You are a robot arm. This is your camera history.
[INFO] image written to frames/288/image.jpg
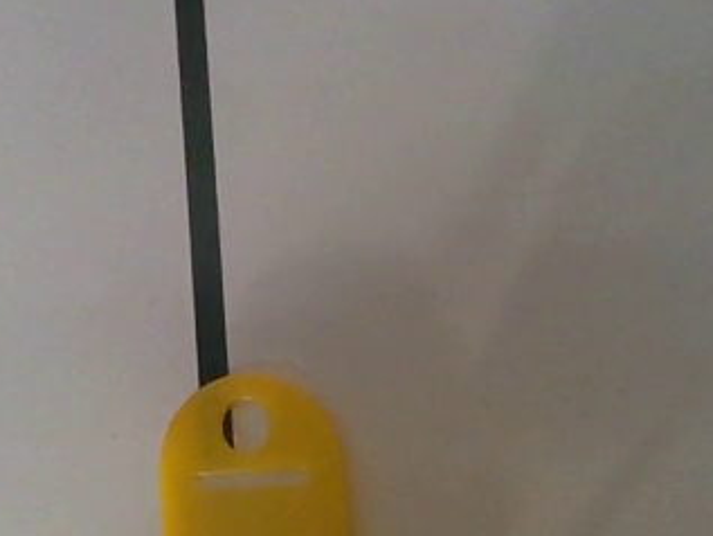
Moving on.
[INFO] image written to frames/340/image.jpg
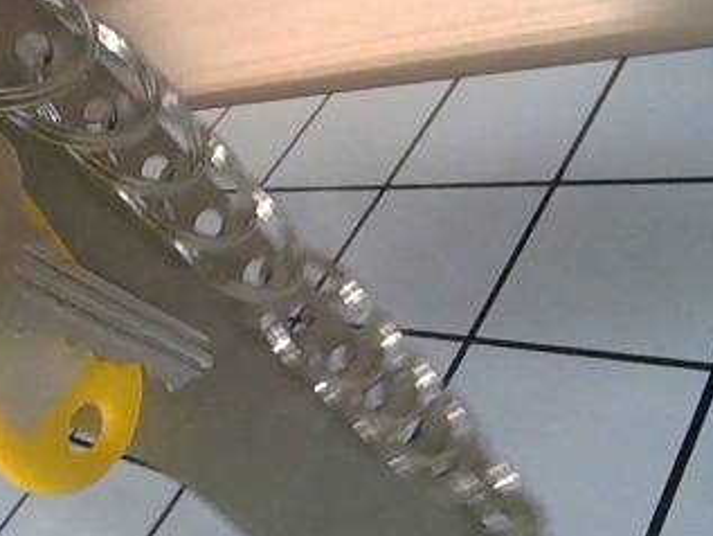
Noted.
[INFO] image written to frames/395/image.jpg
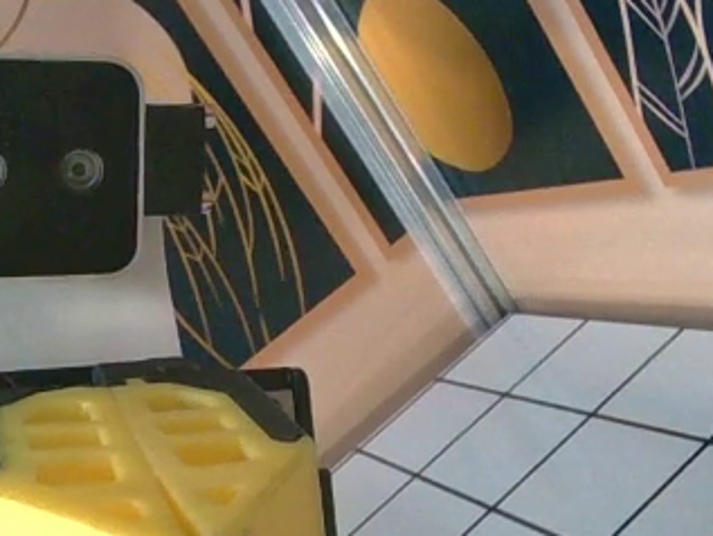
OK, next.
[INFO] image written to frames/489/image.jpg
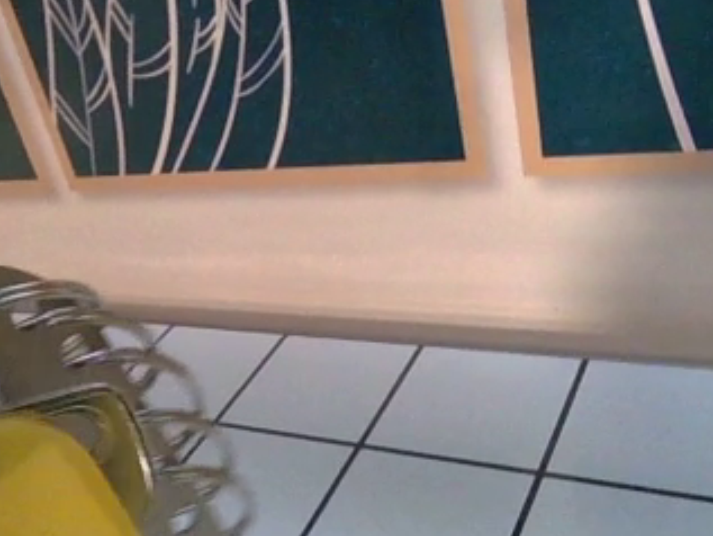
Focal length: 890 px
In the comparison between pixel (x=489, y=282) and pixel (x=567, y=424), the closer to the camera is pixel (x=567, y=424).
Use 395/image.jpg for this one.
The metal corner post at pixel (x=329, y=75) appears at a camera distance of 830 millimeters.
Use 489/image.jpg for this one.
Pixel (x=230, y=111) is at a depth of 580 millimeters.
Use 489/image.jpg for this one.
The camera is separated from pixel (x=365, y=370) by 566 millimeters.
